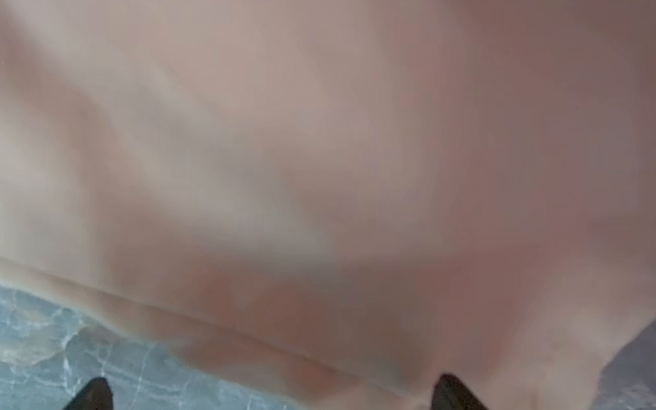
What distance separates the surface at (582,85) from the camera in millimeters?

113 mm

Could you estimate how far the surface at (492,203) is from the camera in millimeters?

120 mm

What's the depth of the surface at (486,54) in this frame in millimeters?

103 mm

